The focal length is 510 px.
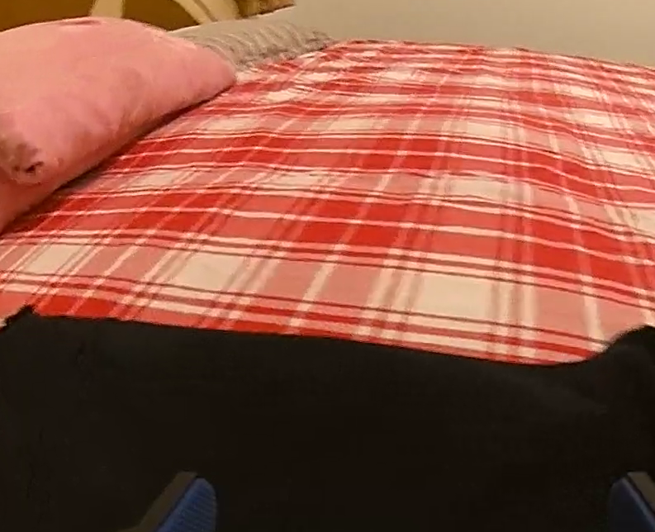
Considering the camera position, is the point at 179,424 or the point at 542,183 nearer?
the point at 179,424

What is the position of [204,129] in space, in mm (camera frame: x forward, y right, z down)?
(661, -170, -187)

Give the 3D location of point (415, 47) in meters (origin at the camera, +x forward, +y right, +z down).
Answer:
(1.232, 0.210, -0.579)

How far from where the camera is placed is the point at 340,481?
169 millimetres

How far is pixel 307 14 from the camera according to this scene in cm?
187.5

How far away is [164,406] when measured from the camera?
19.4 centimetres

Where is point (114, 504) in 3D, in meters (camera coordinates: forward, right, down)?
(0.167, -0.085, 0.086)

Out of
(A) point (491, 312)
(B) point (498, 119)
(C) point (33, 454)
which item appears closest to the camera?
(C) point (33, 454)

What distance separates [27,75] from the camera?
18.36 inches

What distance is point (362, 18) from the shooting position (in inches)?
74.40

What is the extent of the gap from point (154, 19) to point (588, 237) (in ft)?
4.427

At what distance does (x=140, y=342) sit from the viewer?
21.8 cm

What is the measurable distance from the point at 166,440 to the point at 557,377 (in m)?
0.160

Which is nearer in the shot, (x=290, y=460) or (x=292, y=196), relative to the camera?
(x=290, y=460)

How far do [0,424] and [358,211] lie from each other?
29.6 centimetres

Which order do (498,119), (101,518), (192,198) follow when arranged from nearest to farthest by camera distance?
(101,518)
(192,198)
(498,119)

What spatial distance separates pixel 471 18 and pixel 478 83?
4.257 ft

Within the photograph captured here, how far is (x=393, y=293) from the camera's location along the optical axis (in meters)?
0.301

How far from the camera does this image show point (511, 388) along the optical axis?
183 mm

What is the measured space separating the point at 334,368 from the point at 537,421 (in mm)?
82

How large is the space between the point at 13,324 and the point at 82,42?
0.488 m

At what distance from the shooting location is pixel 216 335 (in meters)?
0.219

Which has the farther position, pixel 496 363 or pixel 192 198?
pixel 192 198
